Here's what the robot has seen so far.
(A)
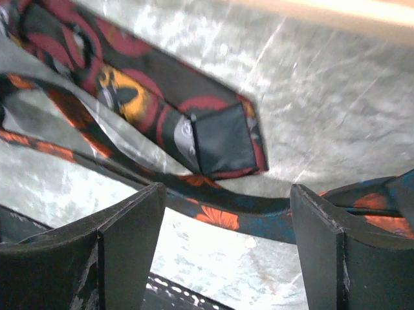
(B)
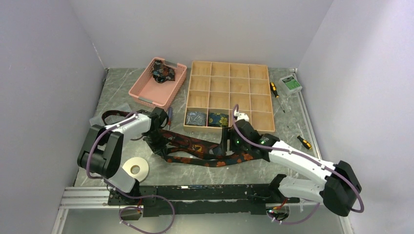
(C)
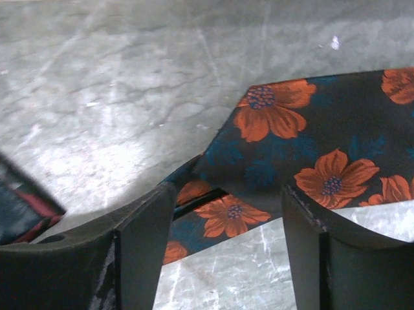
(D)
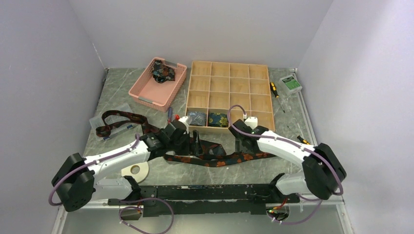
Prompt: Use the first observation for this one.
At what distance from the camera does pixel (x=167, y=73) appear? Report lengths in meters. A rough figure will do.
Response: From where the picture was taken, pixel (x=167, y=73) is about 0.23 m away.

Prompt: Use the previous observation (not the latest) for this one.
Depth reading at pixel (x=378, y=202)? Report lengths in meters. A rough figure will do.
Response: Measured from the camera, pixel (x=378, y=202) is 0.15 m away.

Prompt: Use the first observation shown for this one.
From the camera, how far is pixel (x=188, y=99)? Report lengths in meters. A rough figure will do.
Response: Seen from the camera, pixel (x=188, y=99) lies at a depth of 0.23 m.

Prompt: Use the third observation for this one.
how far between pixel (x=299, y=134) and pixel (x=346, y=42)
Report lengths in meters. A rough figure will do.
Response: From pixel (x=299, y=134) to pixel (x=346, y=42) it is 0.06 m.

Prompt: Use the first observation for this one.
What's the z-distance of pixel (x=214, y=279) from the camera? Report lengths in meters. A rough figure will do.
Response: In camera coordinates, pixel (x=214, y=279) has a depth of 0.26 m.

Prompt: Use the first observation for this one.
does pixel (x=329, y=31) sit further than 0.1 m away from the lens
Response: Yes.

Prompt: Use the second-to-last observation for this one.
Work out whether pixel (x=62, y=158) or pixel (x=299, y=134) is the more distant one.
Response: Between pixel (x=62, y=158) and pixel (x=299, y=134), the greater distance from the camera belongs to pixel (x=62, y=158).

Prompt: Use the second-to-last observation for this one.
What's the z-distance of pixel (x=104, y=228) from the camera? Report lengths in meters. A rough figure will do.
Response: The estimated depth of pixel (x=104, y=228) from the camera is 0.09 m.

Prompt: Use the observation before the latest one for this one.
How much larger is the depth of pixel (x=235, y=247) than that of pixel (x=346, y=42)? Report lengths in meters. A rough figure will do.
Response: Along the optical axis, pixel (x=235, y=247) is offset behind pixel (x=346, y=42) by 0.05 m.

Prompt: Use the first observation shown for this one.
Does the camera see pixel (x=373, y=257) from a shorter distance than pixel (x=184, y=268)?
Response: Yes.

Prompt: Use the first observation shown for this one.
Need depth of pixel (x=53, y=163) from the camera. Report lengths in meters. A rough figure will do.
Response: Pixel (x=53, y=163) has a depth from the camera of 0.32 m.

